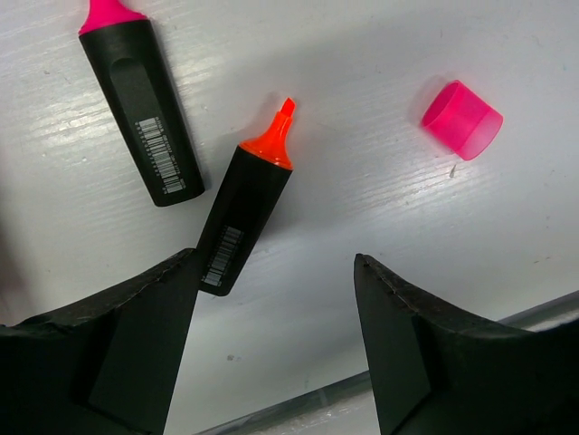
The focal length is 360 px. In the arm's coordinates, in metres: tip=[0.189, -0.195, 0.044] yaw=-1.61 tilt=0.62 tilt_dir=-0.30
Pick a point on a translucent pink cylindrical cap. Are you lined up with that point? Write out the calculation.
Translucent pink cylindrical cap: pixel (461, 120)
Spot straight below the gripper: (265, 234)
Offset right in the picture ≈ 0.093 m
Offset up in the picture ≈ 0.058 m
Picture right, in the arm's axes = (cos(yaw), sin(yaw)) = (cos(-1.61), sin(-1.61)) = (-0.039, -0.999)
Picture up, in the arm's axes = (-sin(yaw), cos(yaw)) = (0.999, -0.039)
Move = offset right × picture right + offset up × picture up = 0.093 × (-0.039, -0.999) + 0.058 × (0.999, -0.039) = (0.054, -0.095) m
Goal = tip + move = (0.189, -0.195) + (0.054, -0.095) = (0.243, -0.290) m
Length of the move = √(0.054² + (-0.095)²) = 0.109 m
Lined up (within 0.02 m)? 0.109 ≥ 0.02, so no
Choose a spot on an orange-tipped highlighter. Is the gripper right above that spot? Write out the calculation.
Orange-tipped highlighter: pixel (249, 213)
Spot straight below the gripper: (265, 234)
Offset right in the picture ≈ -0.009 m
Offset up in the picture ≈ 0.016 m
Picture right, in the arm's axes = (cos(yaw), sin(yaw)) = (cos(-1.61), sin(-1.61)) = (-0.039, -0.999)
Picture up, in the arm's axes = (-sin(yaw), cos(yaw)) = (0.999, -0.039)
Move = offset right × picture right + offset up × picture up = -0.009 × (-0.039, -0.999) + 0.016 × (0.999, -0.039) = (0.016, 0.008) m
Goal = tip + move = (0.189, -0.195) + (0.016, 0.008) = (0.205, -0.187) m
Length of the move = √(0.016² + 0.008²) = 0.018 m
Lined up (within 0.02 m)? 0.018 < 0.02, so yes
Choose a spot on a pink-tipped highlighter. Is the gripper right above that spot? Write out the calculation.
Pink-tipped highlighter: pixel (140, 104)
Spot straight below the gripper: (265, 234)
Offset right in the picture ≈ -0.052 m
Offset up in the picture ≈ 0.063 m
Picture right, in the arm's axes = (cos(yaw), sin(yaw)) = (cos(-1.61), sin(-1.61)) = (-0.039, -0.999)
Picture up, in the arm's axes = (-sin(yaw), cos(yaw)) = (0.999, -0.039)
Move = offset right × picture right + offset up × picture up = -0.052 × (-0.039, -0.999) + 0.063 × (0.999, -0.039) = (0.065, 0.049) m
Goal = tip + move = (0.189, -0.195) + (0.065, 0.049) = (0.254, -0.146) m
Length of the move = √(0.065² + 0.049²) = 0.081 m
Lined up (within 0.02 m)? 0.081 ≥ 0.02, so no
